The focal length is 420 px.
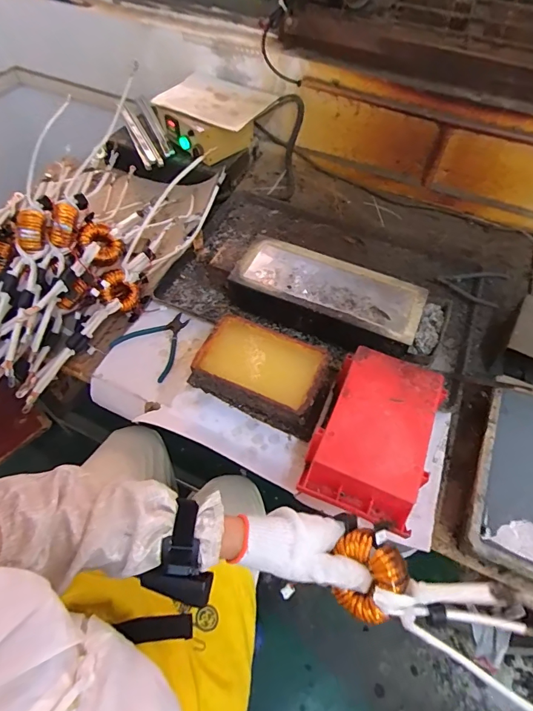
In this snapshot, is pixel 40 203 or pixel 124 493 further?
pixel 40 203

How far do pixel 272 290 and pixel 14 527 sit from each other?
53.0 cm

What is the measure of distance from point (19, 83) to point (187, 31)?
645 mm

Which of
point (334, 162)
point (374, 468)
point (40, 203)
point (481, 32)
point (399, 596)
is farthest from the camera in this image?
point (334, 162)

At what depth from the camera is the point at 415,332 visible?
2.303 ft

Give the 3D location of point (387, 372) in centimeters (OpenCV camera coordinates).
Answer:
(18.1, 2.6, 61.8)

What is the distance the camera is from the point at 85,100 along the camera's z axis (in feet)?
4.28

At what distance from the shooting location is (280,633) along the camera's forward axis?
45.37 inches

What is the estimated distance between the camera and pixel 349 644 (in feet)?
3.79

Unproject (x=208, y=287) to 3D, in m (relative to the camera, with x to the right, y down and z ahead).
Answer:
(-0.119, -0.139, 0.857)

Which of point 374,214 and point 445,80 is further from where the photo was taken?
point 374,214

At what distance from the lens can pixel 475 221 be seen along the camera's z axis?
3.352 feet

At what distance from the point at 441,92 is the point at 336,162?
28.9cm

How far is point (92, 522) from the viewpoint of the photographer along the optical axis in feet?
1.23

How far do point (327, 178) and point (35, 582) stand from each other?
1061 millimetres

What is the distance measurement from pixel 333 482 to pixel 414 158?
33.53 inches

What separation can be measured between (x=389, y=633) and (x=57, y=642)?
1.19 metres

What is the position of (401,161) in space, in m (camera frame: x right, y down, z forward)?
(0.339, -0.486, 1.040)

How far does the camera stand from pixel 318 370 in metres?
0.68

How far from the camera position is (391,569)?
388 millimetres

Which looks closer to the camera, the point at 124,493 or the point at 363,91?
the point at 124,493

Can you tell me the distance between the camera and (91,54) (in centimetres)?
121.5

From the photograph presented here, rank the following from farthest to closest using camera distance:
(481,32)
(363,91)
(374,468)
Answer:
1. (363,91)
2. (481,32)
3. (374,468)
